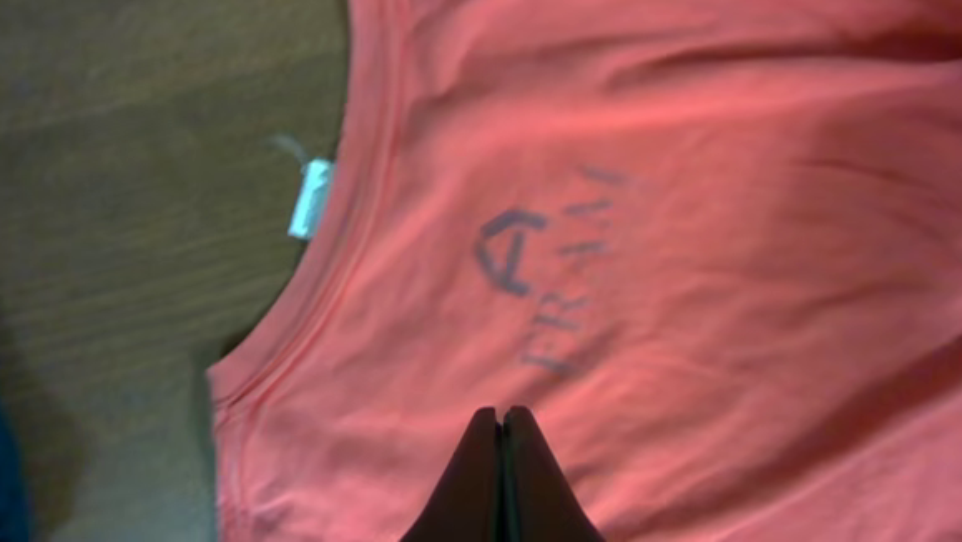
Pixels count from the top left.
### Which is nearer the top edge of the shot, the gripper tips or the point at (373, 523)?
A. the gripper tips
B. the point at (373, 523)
A

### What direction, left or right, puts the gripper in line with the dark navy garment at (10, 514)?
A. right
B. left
B

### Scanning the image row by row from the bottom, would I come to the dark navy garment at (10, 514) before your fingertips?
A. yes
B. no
A

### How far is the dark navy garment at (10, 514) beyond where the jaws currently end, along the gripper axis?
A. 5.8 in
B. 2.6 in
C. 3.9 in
B

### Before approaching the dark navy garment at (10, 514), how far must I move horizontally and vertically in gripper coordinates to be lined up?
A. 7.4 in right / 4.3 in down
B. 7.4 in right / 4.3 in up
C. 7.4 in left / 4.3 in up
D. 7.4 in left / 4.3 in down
D

